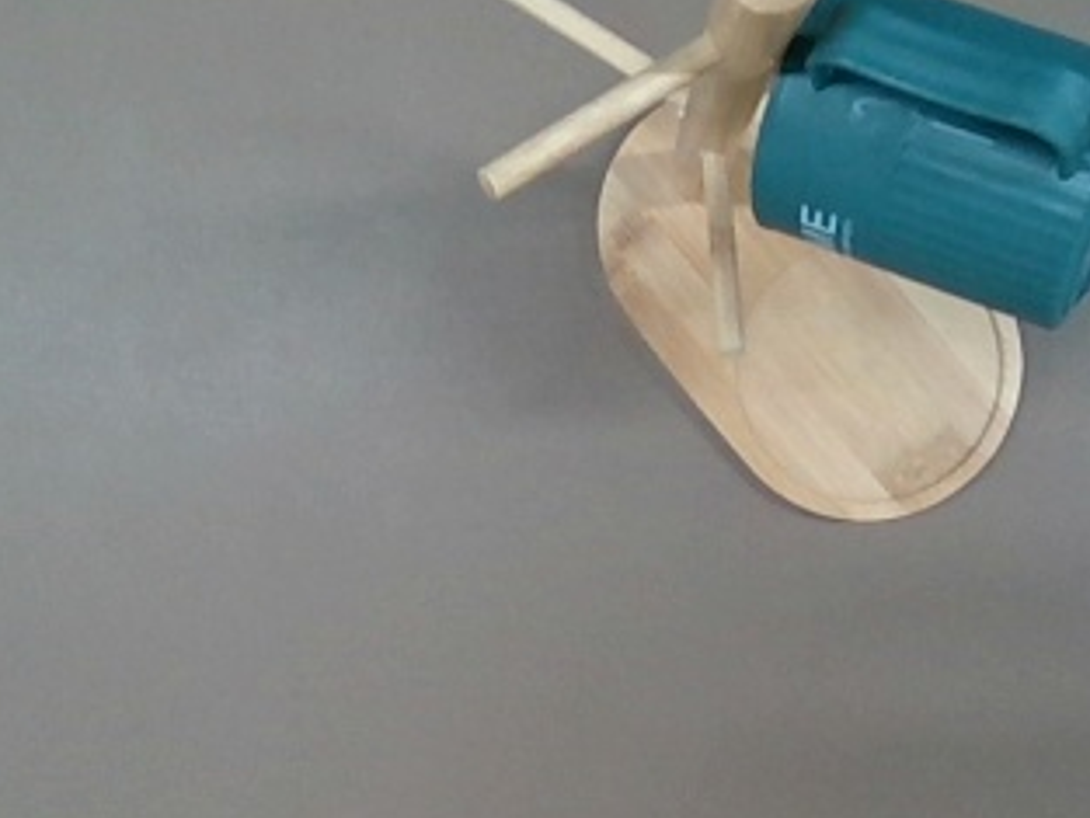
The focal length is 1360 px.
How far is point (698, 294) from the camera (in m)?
0.607
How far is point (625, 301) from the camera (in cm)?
60.9
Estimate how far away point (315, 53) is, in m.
0.615
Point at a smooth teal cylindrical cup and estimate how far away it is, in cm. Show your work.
Position in the image: (948, 144)
Edges: (910, 275), (1000, 15)
Span in the image = √((1000 − 910)² + (275 − 15)²) = 275 px
Actual span ≈ 7.3 cm
Distance = focal length × actual span ÷ span in the image = 1360 × 7.3 ÷ 275 = 36.1 cm
